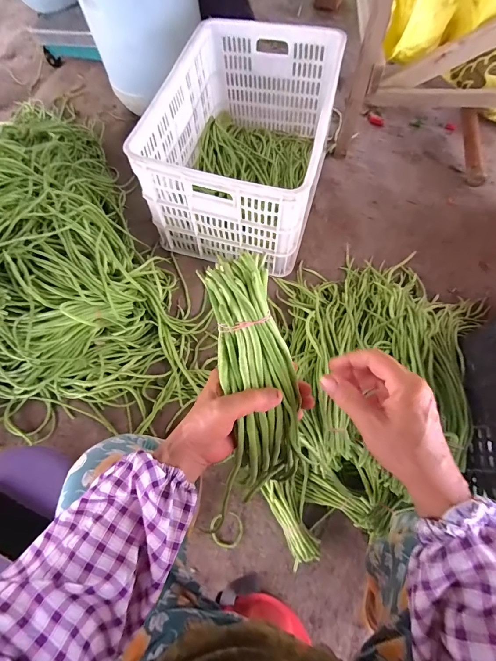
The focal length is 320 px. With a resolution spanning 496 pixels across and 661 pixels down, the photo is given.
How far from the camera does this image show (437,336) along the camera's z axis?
0.743 metres

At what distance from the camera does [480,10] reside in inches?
32.52

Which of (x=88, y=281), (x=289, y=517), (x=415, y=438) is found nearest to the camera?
(x=415, y=438)

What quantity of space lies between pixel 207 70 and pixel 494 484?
1276 millimetres

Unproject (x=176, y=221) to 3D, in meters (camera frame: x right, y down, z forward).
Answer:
(-0.191, -0.292, 0.852)

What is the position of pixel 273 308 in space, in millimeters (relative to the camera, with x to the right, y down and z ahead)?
(72, -63, 904)

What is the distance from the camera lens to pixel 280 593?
0.628 meters

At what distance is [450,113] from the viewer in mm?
1175

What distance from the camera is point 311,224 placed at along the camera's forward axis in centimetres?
101.6

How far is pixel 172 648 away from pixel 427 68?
133.9 cm

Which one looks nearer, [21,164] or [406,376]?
[406,376]

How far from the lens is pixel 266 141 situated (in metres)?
1.060

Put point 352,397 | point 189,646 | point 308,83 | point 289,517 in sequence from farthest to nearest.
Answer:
point 308,83, point 289,517, point 189,646, point 352,397

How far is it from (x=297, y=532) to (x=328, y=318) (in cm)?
46.5

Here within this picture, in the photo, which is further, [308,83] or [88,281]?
[308,83]

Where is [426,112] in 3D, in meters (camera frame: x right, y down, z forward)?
(0.679, -0.829, 1.208)

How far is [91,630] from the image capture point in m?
0.251

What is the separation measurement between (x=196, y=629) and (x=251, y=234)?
29.04 inches

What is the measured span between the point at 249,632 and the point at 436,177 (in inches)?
49.79

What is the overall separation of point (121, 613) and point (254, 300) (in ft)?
0.904

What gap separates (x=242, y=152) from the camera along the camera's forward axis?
100.5 centimetres

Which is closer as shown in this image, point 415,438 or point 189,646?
point 415,438

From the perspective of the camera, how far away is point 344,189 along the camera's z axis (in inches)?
41.46
